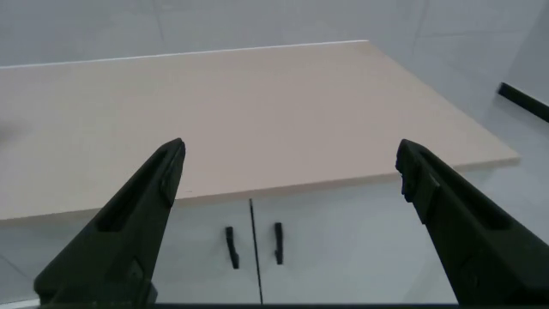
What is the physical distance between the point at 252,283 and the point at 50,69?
0.687 m

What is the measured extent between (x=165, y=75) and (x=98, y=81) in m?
0.148

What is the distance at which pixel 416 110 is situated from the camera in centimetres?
52.5

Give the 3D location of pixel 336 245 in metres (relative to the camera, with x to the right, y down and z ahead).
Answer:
(0.119, 0.172, 0.523)

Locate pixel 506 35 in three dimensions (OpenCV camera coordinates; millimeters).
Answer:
(809, -410, 963)

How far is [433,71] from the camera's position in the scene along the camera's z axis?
3.339 feet

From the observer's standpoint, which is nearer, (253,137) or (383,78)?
(253,137)

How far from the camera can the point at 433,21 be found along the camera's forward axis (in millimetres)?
895

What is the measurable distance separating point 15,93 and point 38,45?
0.272m

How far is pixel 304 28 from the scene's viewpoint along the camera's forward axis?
849 millimetres

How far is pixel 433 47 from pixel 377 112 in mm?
634

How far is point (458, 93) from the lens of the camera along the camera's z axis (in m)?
1.100

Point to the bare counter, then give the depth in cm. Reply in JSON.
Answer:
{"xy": [214, 112], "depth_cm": 52.0}

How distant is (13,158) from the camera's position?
432 mm

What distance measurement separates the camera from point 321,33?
865 mm

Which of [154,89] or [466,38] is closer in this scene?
[154,89]

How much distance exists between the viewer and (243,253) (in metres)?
0.509

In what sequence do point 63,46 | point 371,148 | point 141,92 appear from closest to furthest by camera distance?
1. point 371,148
2. point 141,92
3. point 63,46
